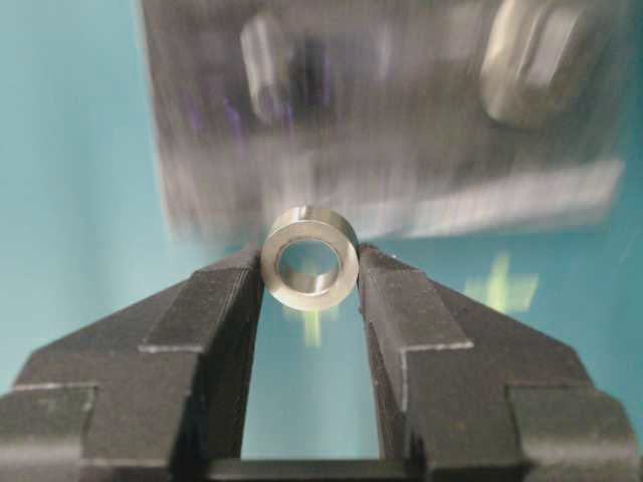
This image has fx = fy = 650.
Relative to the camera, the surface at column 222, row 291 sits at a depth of 11.8 centimetres.
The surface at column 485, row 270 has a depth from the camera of 24.7 centimetres.
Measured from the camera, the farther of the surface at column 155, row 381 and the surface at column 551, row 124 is the surface at column 551, row 124.
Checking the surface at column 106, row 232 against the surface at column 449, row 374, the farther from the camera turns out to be the surface at column 106, row 232.
